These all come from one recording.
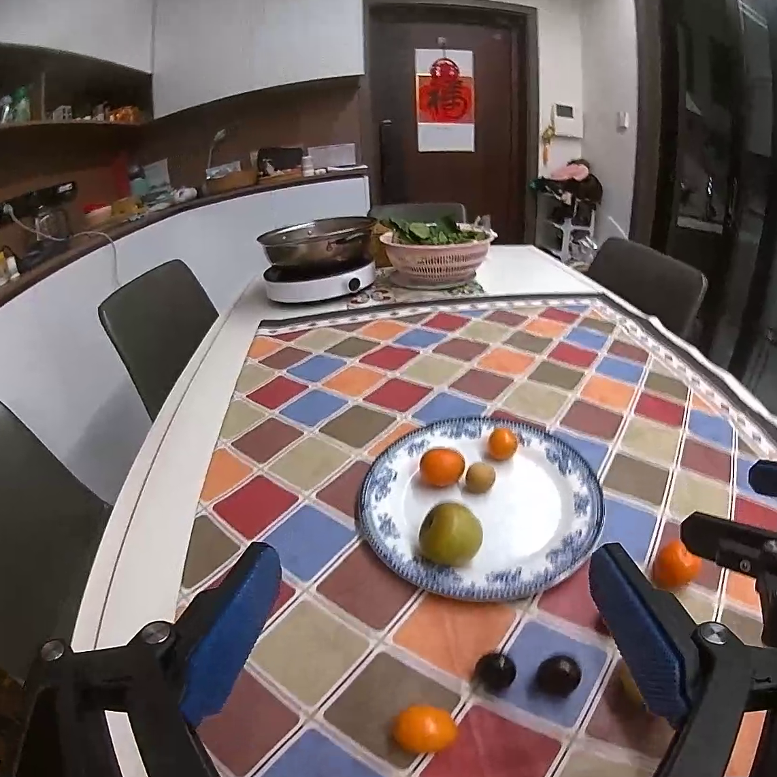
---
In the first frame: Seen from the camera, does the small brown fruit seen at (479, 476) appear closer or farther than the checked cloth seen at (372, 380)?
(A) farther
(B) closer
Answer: B
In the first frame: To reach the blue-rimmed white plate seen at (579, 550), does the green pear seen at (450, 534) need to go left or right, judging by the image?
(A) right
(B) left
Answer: A
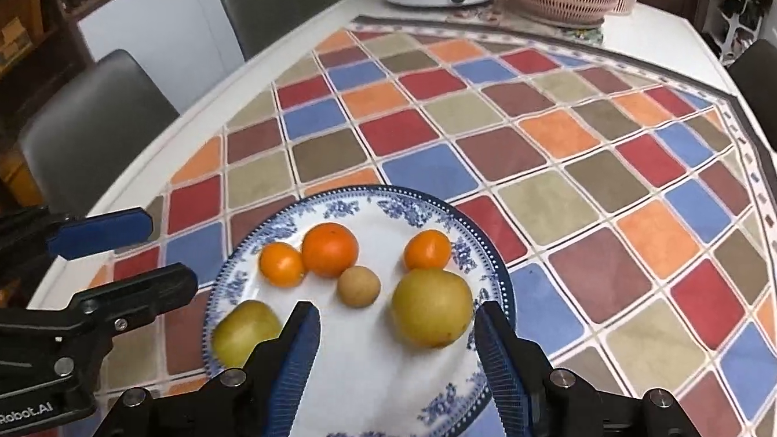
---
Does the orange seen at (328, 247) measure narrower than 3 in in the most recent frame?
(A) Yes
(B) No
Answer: A
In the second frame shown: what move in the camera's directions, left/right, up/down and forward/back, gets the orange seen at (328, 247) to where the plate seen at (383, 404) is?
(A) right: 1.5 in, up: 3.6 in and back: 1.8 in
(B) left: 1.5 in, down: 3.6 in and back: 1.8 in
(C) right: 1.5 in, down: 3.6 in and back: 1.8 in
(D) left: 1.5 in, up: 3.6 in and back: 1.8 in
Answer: C
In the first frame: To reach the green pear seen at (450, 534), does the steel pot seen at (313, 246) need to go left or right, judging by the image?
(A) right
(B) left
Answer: A
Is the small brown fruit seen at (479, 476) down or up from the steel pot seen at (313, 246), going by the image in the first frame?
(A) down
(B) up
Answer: A
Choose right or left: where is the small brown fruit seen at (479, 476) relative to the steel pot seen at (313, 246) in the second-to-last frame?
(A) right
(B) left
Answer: A
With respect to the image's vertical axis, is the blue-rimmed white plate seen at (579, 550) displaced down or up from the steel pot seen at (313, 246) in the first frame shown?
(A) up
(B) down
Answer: B
